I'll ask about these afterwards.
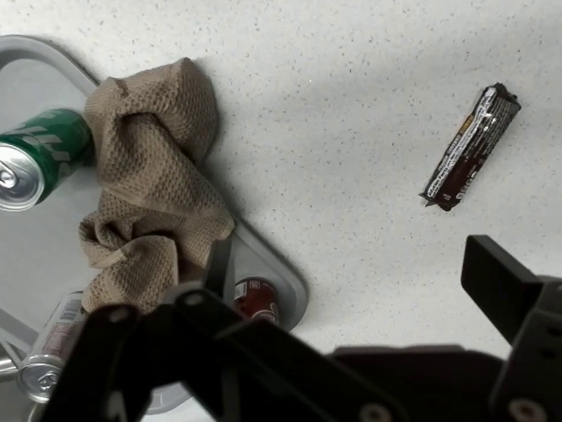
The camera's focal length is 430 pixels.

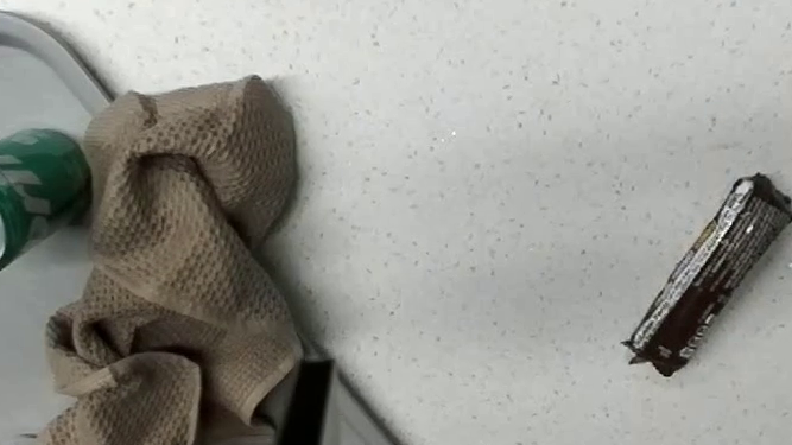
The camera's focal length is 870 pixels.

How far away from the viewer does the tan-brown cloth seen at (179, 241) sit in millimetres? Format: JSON {"value_mm": 452}
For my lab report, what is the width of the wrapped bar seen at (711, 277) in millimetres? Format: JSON {"value_mm": 33}
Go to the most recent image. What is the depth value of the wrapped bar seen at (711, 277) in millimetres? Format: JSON {"value_mm": 481}
